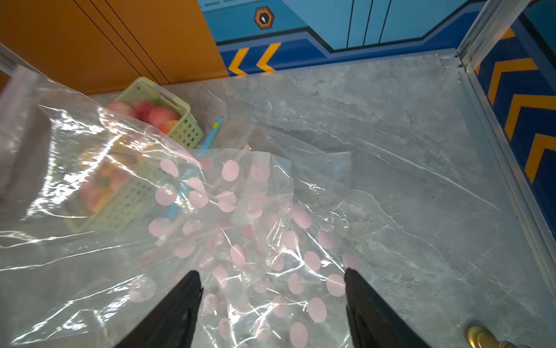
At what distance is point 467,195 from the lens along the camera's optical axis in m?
0.32

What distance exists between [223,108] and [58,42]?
0.47 m

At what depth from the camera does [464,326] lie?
25.7cm

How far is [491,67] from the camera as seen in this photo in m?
0.41

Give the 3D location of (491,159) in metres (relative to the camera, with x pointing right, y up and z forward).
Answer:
(0.380, 0.017, 0.337)

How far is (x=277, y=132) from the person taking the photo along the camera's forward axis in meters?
0.44

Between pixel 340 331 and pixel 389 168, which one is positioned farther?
pixel 389 168

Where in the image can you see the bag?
[241,226]

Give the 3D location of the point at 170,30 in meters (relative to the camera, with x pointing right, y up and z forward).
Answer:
(-0.247, 0.315, 0.472)

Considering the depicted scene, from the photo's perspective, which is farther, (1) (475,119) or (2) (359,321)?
(1) (475,119)

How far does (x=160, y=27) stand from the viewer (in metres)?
0.47

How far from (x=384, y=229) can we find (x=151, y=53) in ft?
2.21

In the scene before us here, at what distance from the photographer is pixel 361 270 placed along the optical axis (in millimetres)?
304

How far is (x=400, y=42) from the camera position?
461 millimetres

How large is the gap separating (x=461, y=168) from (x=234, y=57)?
1.787 ft

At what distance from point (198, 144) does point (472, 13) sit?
0.64 m

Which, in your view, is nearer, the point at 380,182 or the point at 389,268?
the point at 389,268

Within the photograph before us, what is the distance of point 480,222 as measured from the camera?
0.30 metres
